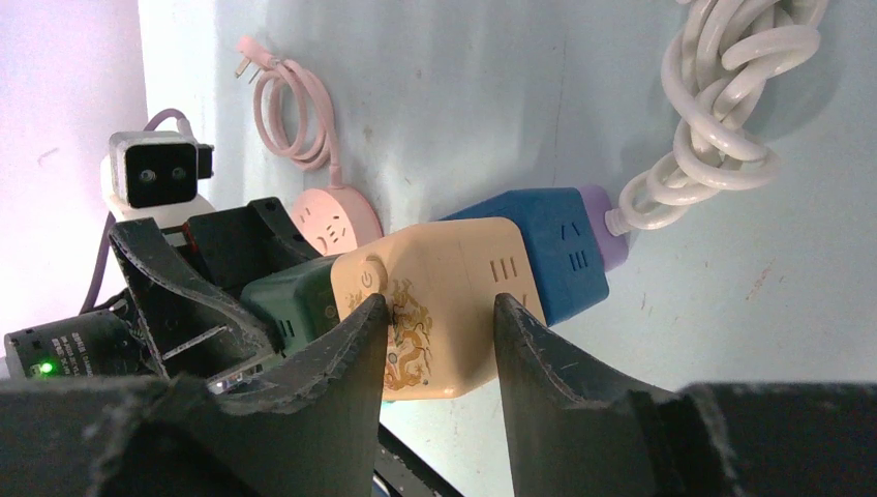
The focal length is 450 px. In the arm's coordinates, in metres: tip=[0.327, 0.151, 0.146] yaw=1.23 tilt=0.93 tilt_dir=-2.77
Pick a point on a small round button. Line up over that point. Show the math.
Small round button: pixel (372, 274)
Where the gripper would land: (440, 302)
Error right in the picture ≈ -0.018 m
Error up in the picture ≈ 0.009 m
Picture right, in the arm's axes = (cos(yaw), sin(yaw)) = (cos(1.23), sin(1.23)) = (0.334, 0.942)
Picture up, in the arm's axes = (-sin(yaw), cos(yaw)) = (-0.942, 0.334)
Move = error right * picture right + error up * picture up = -0.018 * (0.334, 0.942) + 0.009 * (-0.942, 0.334) = (-0.014, -0.014) m
Target = tip + move = (0.327, 0.151) + (-0.014, -0.014) = (0.313, 0.137) m
Distance to move = sqrt((-0.014)^2 + (-0.014)^2) = 0.01980 m
Lined up before moving (within 0.02 m)? 0.01980 < 0.02, so yes
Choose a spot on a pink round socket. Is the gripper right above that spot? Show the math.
Pink round socket: pixel (333, 216)
Where the gripper would land: (440, 302)
Error right in the picture ≈ -0.213 m
Error up in the picture ≈ -0.006 m (measured parallel to the ground, though from here the point appears above the landing spot)
Picture right, in the arm's axes = (cos(yaw), sin(yaw)) = (cos(1.23), sin(1.23)) = (0.334, 0.942)
Picture up, in the arm's axes = (-sin(yaw), cos(yaw)) = (-0.942, 0.334)
Move = error right * picture right + error up * picture up = -0.213 * (0.334, 0.942) + (-0.006) * (-0.942, 0.334) = (-0.065, -0.203) m
Target = tip + move = (0.327, 0.151) + (-0.065, -0.203) = (0.262, -0.052) m
Distance to move = sqrt((-0.065)^2 + (-0.203)^2) = 0.213 m
Lined up (within 0.02 m)? 0.213 >= 0.02, so no
